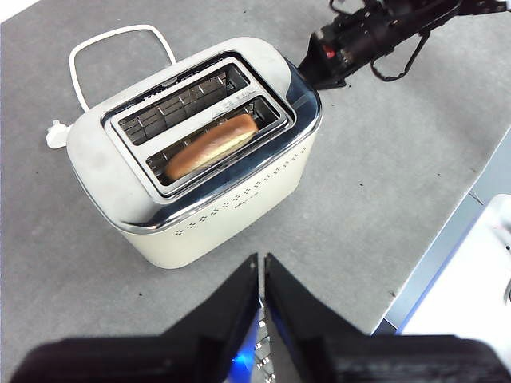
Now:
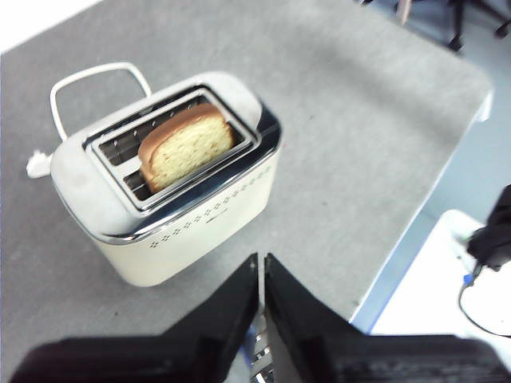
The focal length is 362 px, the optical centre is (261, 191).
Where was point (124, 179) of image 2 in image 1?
[147, 160]
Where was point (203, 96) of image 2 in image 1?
[232, 64]
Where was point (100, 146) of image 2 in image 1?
[120, 122]
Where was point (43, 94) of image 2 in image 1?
[62, 58]
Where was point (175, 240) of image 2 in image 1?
[201, 227]
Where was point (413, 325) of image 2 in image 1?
[453, 319]
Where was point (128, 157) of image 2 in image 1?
[152, 134]
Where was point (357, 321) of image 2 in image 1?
[392, 313]
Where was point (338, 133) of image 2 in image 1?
[379, 105]
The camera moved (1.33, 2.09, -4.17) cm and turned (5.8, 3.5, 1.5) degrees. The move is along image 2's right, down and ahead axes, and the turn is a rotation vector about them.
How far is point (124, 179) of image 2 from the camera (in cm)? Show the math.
Same point in image 1: (147, 160)
Lens distortion: small
With the camera's turn undone = (147, 160) rotated by (-5.8, -3.5, -1.5) degrees = (122, 200)
Disparity in y = 200 − 179 = 21 px
Pixels from centre = 200 − 191 = 9 px
Depth = (focal length × move down − pixels from centre × move ahead) / disparity = (362 × 2.09 − 9 × (-4.17)) / 21 = (756.58 − (-37.53)) / 21 = 794.11 / 21 = 37.8 cm
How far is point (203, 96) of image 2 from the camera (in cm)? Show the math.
Same point in image 1: (232, 64)
Lens distortion: small
With the camera's turn undone = (232, 64) rotated by (-5.8, -3.5, -1.5) degrees = (208, 104)
Disparity in y = 104 − 96 = 8 px, too small to triangulate
Estimated depth ≈ 44.9 cm
